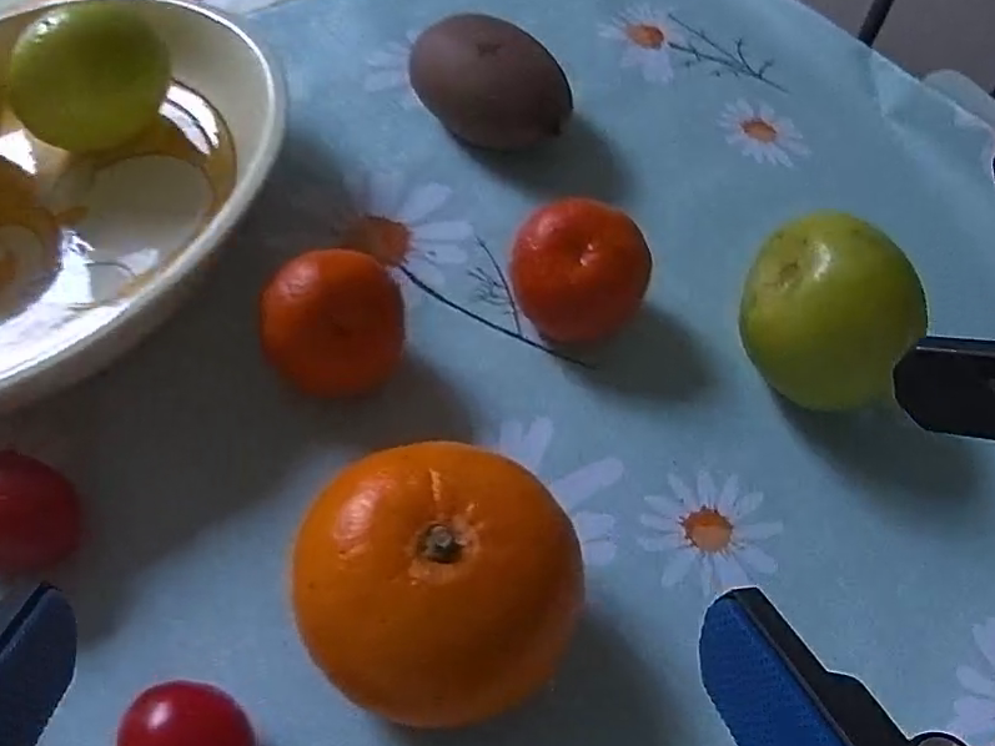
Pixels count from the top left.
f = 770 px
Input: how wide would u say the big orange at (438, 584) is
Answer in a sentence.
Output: The real width of the big orange at (438, 584) is roughly 5.5 centimetres.
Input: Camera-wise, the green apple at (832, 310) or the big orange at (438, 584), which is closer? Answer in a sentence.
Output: The green apple at (832, 310) and the big orange at (438, 584) differ in depth, and the closer of them is the big orange.
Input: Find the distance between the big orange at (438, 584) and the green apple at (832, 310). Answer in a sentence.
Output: From the big orange at (438, 584) to the green apple at (832, 310) it is 11.8 centimetres.
